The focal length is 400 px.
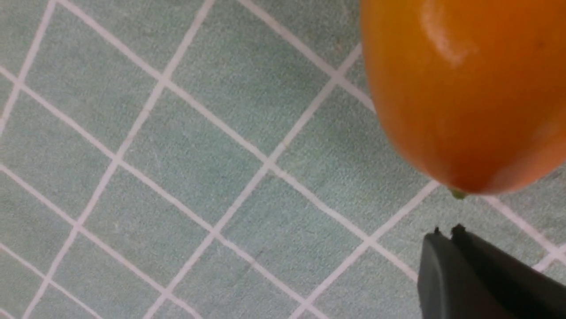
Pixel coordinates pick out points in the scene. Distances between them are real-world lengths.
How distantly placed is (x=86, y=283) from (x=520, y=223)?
0.598 feet

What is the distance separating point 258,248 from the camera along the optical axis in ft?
0.528

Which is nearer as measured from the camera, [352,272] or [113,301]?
[352,272]

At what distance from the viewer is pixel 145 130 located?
15.4 cm

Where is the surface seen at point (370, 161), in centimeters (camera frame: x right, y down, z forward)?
(2.7, -0.2, 13.9)

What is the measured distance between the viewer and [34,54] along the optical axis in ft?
0.500

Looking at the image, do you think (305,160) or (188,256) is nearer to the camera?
(305,160)

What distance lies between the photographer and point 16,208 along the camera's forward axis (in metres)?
0.180

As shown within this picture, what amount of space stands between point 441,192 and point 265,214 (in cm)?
6.5

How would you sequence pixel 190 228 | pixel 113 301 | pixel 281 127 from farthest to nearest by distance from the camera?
pixel 113 301, pixel 190 228, pixel 281 127

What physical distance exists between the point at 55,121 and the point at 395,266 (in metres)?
0.144

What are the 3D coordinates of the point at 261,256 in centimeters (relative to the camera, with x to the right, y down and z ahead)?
(-1.2, 3.6, 16.2)

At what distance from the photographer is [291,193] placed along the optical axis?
5.89 inches

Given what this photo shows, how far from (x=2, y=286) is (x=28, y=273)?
2.1 centimetres

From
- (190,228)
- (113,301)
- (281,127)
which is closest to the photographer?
(281,127)

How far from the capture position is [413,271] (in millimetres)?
150

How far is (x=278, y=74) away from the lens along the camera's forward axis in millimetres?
136

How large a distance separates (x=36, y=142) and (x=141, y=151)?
0.047 m

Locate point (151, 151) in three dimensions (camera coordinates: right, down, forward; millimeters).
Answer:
(-54, -6, 156)

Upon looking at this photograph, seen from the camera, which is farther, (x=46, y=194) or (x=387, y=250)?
(x=46, y=194)

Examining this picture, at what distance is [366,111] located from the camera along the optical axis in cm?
13.4

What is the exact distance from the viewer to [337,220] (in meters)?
0.150

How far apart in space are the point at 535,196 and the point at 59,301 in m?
0.209
